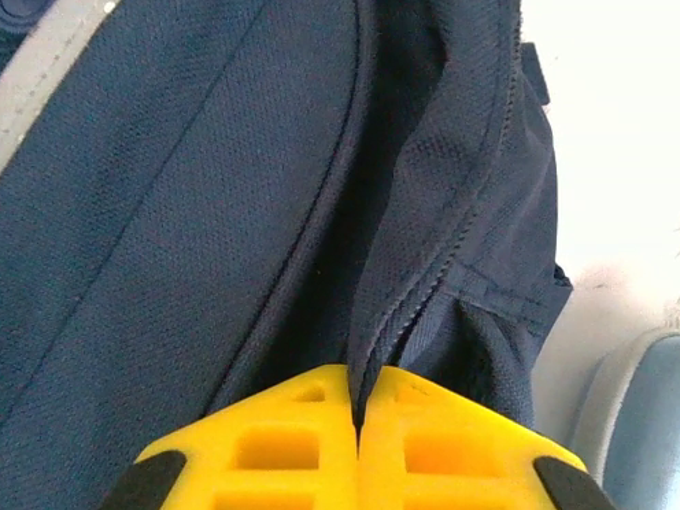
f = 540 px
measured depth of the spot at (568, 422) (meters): 0.188
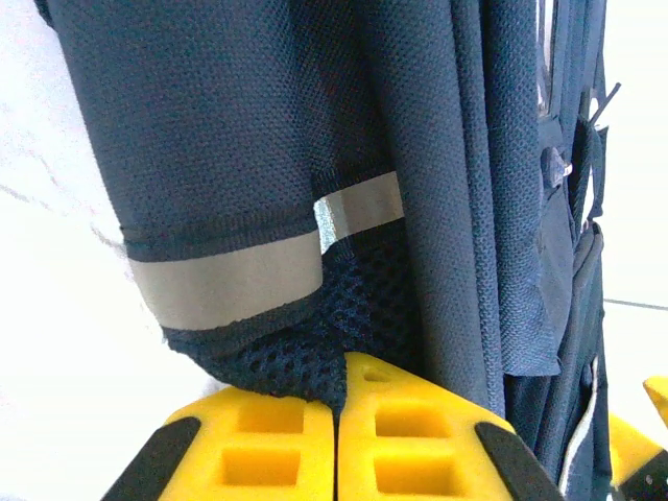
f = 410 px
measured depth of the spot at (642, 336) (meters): 0.671
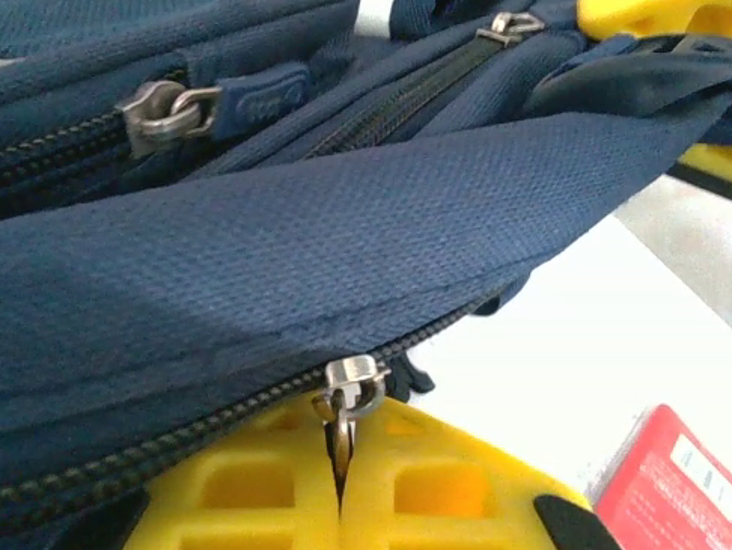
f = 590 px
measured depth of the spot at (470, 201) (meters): 0.079
